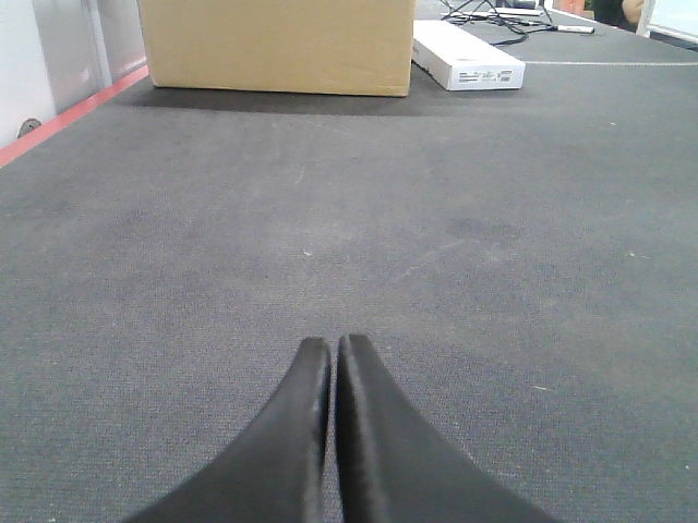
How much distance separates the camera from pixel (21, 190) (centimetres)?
58.0 centimetres
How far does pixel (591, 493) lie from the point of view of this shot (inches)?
10.6 inches
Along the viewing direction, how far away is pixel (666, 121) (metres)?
0.844 metres
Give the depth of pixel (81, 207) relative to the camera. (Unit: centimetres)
54.3 centimetres
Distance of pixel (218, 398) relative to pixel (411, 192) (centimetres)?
34.4 centimetres
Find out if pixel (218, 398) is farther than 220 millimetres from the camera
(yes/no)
yes
